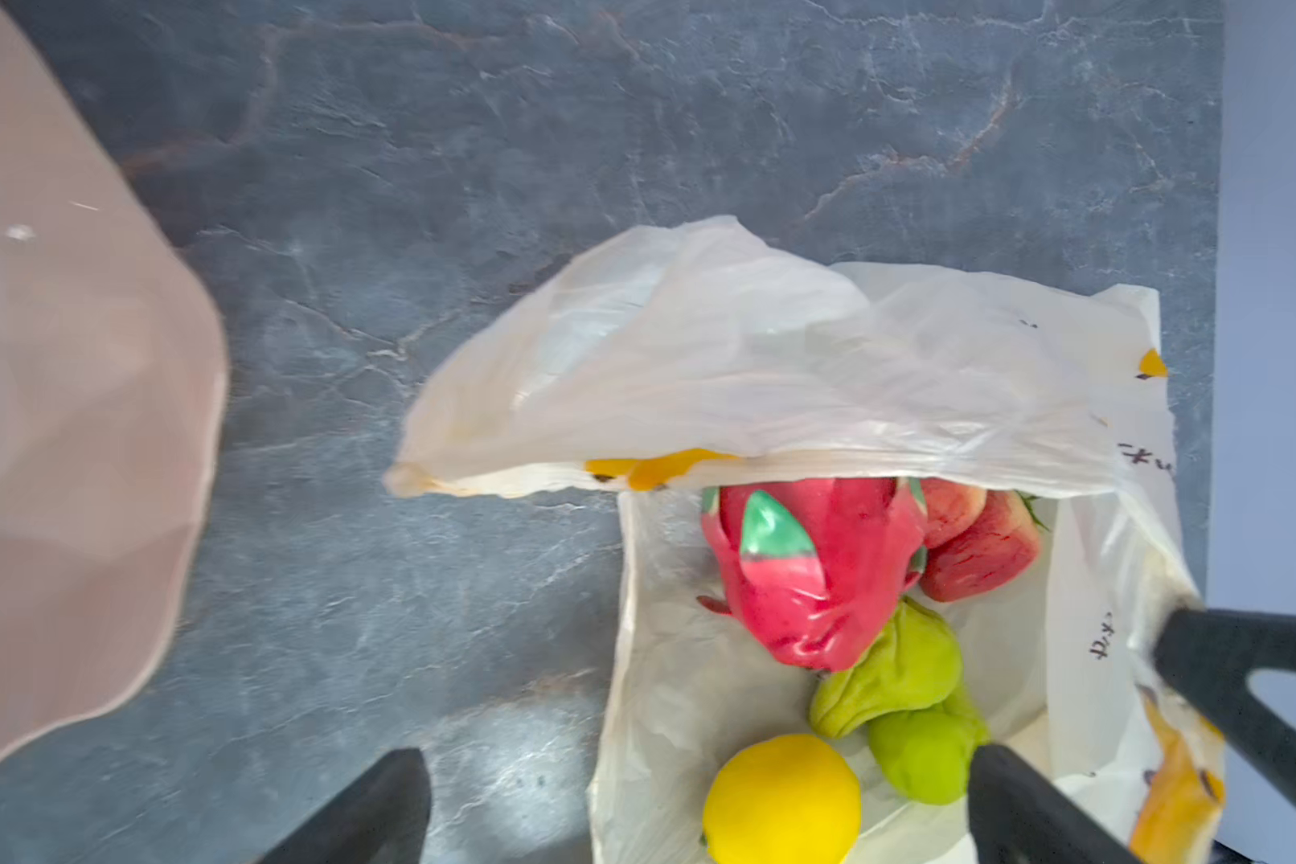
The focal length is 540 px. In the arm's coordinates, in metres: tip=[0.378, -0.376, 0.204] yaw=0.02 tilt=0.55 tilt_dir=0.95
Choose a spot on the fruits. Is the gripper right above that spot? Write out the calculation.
Fruits: pixel (815, 575)
Where the gripper would land: (549, 573)
Gap right in the image ~ 0.084 m
Gap up in the image ~ 0.012 m
Image right, in the arm's axes = (cos(yaw), sin(yaw)) = (cos(0.02), sin(0.02)) = (1.000, 0.020)
Image up, in the arm's axes = (-sin(yaw), cos(yaw)) = (-0.020, 1.000)
Move = gap right * image right + gap up * image up = 0.084 * (1.000, 0.020) + 0.012 * (-0.020, 1.000) = (0.084, 0.014) m
Goal = tip + move = (0.378, -0.376) + (0.084, 0.014) = (0.462, -0.362) m
Distance to move = sqrt(0.084**2 + 0.014**2) = 0.085 m
Lined up (within 0.02 m)? 0.085 >= 0.02, so no
